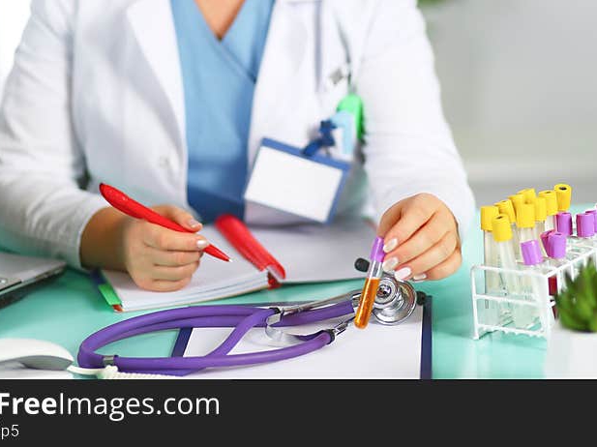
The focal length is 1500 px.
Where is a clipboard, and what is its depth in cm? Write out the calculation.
Location: (424, 338)
Edge pixels: (176, 338), (432, 340)
Size in the image = √((432 − 176)² + (340 − 338)²) = 256 px
Actual size ≈ 23.2 cm
Distance from the camera = focal length × actual size ÷ size in the image = 1500 × 23.2 ÷ 256 = 135.9 cm
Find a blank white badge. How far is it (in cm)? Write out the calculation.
Location: (295, 181)
Edge pixels: (252, 170), (340, 192)
Size in the image = √((340 − 252)² + (192 − 170)²) = 91 px
Actual size ≈ 10.2 cm
Distance from the camera = focal length × actual size ÷ size in the image = 1500 × 10.2 ÷ 91 = 168.1 cm
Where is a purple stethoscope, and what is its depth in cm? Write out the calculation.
Location: (246, 320)
Edge pixels: (77, 358), (423, 300)
Size in the image = √((423 − 77)² + (358 − 300)²) = 351 px
Actual size ≈ 32.7 cm
Distance from the camera = focal length × actual size ÷ size in the image = 1500 × 32.7 ÷ 351 = 139.7 cm
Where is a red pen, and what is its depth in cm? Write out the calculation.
Location: (149, 215)
Edge pixels: (99, 188), (230, 259)
Size in the image = √((230 − 99)² + (259 − 188)²) = 149 px
Actual size ≈ 14.6 cm
Distance from the camera = focal length × actual size ÷ size in the image = 1500 × 14.6 ÷ 149 = 147.0 cm
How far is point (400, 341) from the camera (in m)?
1.355
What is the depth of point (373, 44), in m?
1.758
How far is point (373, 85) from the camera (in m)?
1.746
